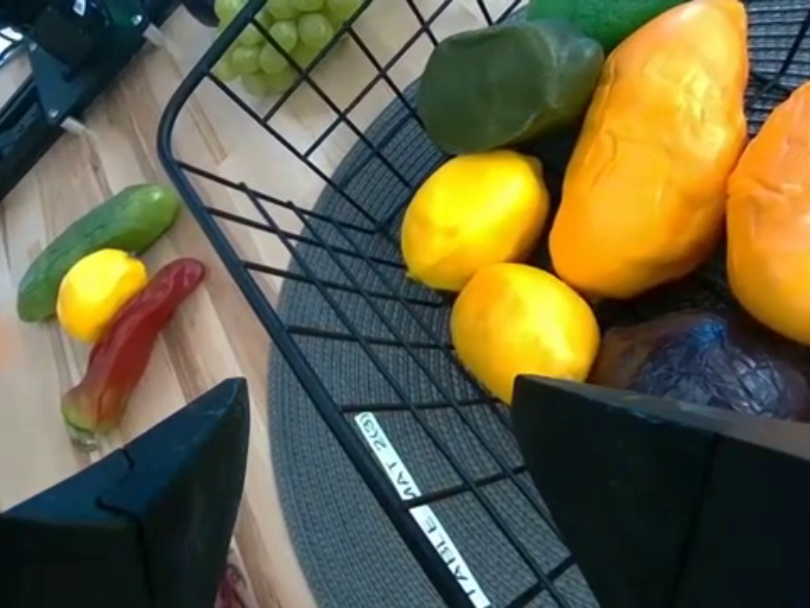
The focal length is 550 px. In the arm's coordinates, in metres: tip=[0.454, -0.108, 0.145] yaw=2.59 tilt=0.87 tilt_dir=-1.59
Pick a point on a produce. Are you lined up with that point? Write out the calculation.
Produce: pixel (797, 178)
Spot straight below the gripper: (540, 458)
Error right in the picture ~ 0.091 m
Error up in the picture ~ 0.064 m
Picture right, in the arm's axes = (cos(yaw), sin(yaw)) = (cos(2.59), sin(2.59)) = (-0.852, 0.524)
Picture up, in the arm's axes = (-sin(yaw), cos(yaw)) = (-0.524, -0.852)
Move = error right * picture right + error up * picture up = 0.091 * (-0.852, 0.524) + 0.064 * (-0.524, -0.852) = (-0.111, -0.007) m
Goal = tip + move = (0.454, -0.108) + (-0.111, -0.007) = (0.343, -0.115) m
Length of the move = sqrt((-0.111)**2 + (-0.007)**2) = 0.111 m
Lined up (within 0.02 m)? 0.111 >= 0.02, so no
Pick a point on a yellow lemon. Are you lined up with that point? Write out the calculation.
Yellow lemon: pixel (478, 208)
Spot straight below the gripper: (540, 458)
Error right in the picture ~ -0.001 m
Error up in the picture ~ 0.092 m
Picture right, in the arm's axes = (cos(yaw), sin(yaw)) = (cos(2.59), sin(2.59)) = (-0.852, 0.524)
Picture up, in the arm's axes = (-sin(yaw), cos(yaw)) = (-0.524, -0.852)
Move = error right * picture right + error up * picture up = -0.001 * (-0.852, 0.524) + 0.092 * (-0.524, -0.852) = (-0.047, -0.079) m
Goal = tip + move = (0.454, -0.108) + (-0.047, -0.079) = (0.407, -0.187) m
Length of the move = sqrt((-0.047)**2 + (-0.079)**2) = 0.092 m
Lined up (within 0.02 m)? 0.092 >= 0.02, so no
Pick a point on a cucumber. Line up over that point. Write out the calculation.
Cucumber: pixel (132, 218)
Spot straight below the gripper: (540, 458)
Error right in the picture ~ -0.226 m
Error up in the picture ~ 0.157 m
Picture right, in the arm's axes = (cos(yaw), sin(yaw)) = (cos(2.59), sin(2.59)) = (-0.852, 0.524)
Picture up, in the arm's axes = (-sin(yaw), cos(yaw)) = (-0.524, -0.852)
Move = error right * picture right + error up * picture up = -0.226 * (-0.852, 0.524) + 0.157 * (-0.524, -0.852) = (0.110, -0.252) m
Goal = tip + move = (0.454, -0.108) + (0.110, -0.252) = (0.564, -0.360) m
Length of the move = sqrt(0.110**2 + (-0.252)**2) = 0.275 m
Lined up before the move (within 0.02 m)? 0.275 >= 0.02, so no
